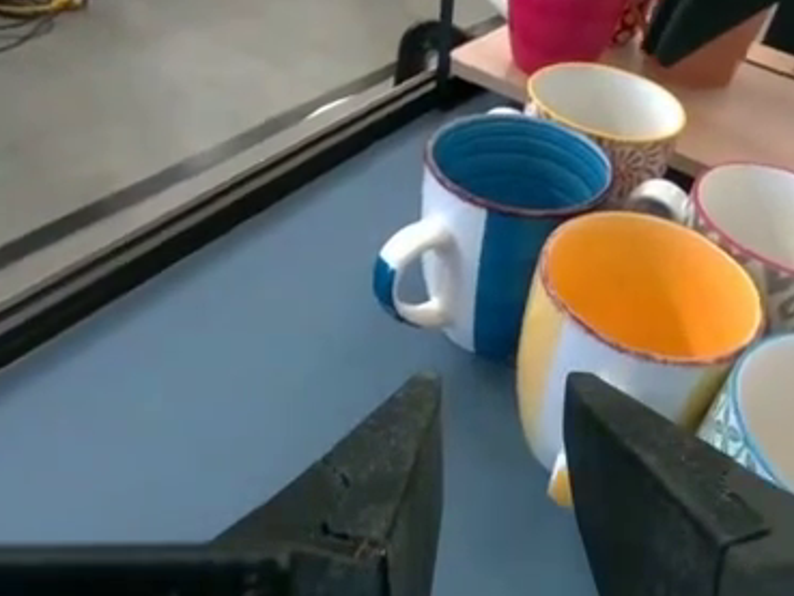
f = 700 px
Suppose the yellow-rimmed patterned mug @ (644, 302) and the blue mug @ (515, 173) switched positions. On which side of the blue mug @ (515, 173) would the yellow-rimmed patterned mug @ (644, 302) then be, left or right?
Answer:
left
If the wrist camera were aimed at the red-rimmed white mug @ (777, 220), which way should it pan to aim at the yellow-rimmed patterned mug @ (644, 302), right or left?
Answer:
left
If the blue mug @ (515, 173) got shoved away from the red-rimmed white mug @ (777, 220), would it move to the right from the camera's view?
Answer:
no
